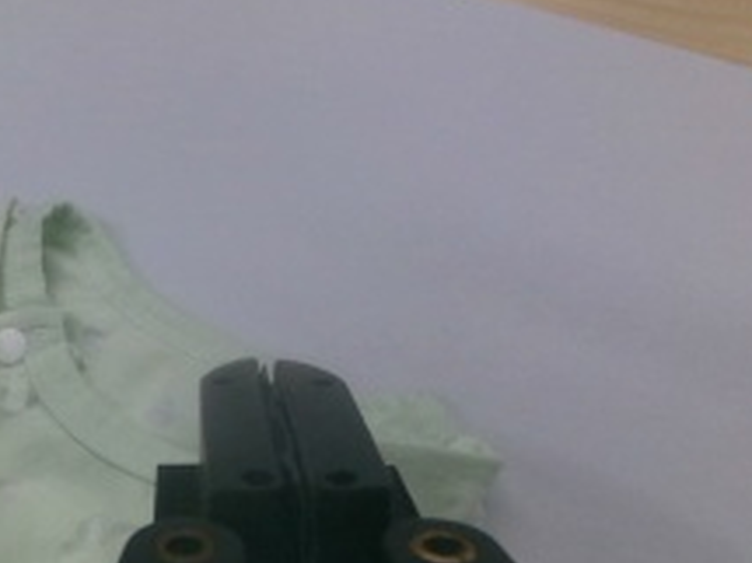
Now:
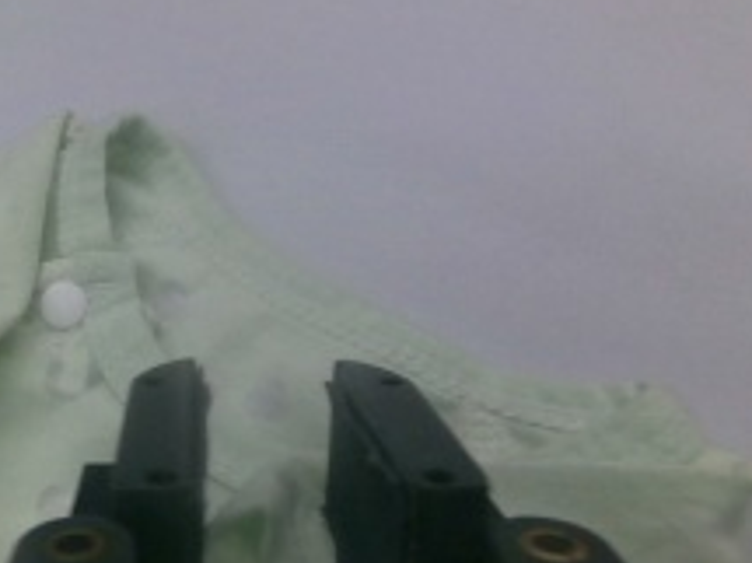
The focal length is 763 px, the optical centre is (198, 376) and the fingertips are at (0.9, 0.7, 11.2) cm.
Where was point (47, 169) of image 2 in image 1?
out of view
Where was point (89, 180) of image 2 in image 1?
[29, 251]
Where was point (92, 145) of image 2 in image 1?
[32, 224]
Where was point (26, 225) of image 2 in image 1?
out of view
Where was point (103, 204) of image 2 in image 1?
[40, 269]
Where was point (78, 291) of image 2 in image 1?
[20, 336]
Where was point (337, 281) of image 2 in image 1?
[215, 326]
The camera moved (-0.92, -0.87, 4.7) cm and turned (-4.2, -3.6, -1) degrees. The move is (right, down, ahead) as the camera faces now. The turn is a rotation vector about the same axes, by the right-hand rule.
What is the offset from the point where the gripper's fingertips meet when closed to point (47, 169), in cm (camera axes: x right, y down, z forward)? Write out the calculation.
Same point in image 1: out of view, so can't triangulate
Depth by eye ≈ 15.6 cm
Right of the camera = (x − centre x) × depth ÷ focal length = (47 − 198) × 15.6 ÷ 763 = -3.1 cm
Down from the camera = (y − centre y) × depth ÷ focal length = (169 − 376) × 15.6 ÷ 763 = -4.2 cm
Offset = (right, down, depth) − fingertips = (-3.1, -4.2, 15.6) − (0.9, 0.7, 11.2) = (-4.0, -4.9, 4.4) cm
Between the fingers? no
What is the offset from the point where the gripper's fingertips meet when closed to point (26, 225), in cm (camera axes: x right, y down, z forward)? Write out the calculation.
Same point in image 1: out of view, so can't triangulate
Depth by eye ≈ 14.7 cm
Right of the camera = (x − centre x) × depth ÷ focal length = (26 − 198) × 14.7 ÷ 763 = -3.3 cm
Down from the camera = (y − centre y) × depth ÷ focal length = (225 − 376) × 14.7 ÷ 763 = -2.9 cm
Offset = (right, down, depth) − fingertips = (-3.3, -2.9, 14.7) − (0.9, 0.7, 11.2) = (-4.2, -3.6, 3.5) cm
Between the fingers? no
